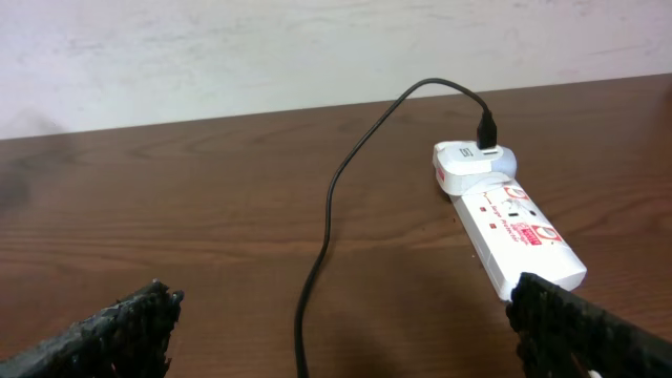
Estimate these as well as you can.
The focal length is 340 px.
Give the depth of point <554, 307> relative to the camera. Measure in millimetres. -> I'd estimate 75 millimetres.
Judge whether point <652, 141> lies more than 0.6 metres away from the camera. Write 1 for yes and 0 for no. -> 0
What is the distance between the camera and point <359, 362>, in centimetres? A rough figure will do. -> Looks like 23 centimetres.
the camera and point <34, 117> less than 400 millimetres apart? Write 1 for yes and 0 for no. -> 0
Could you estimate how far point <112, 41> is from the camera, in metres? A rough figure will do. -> About 0.53 metres.
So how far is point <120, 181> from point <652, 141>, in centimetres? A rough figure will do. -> I'd say 69 centimetres.
